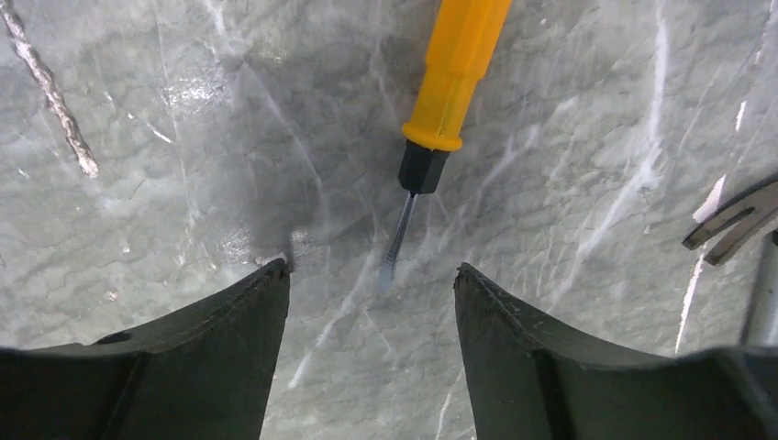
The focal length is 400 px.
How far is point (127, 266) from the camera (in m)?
0.14
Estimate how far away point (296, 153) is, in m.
0.13
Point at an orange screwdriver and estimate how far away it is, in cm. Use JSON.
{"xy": [471, 18], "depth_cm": 10.4}
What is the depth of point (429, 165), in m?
0.12
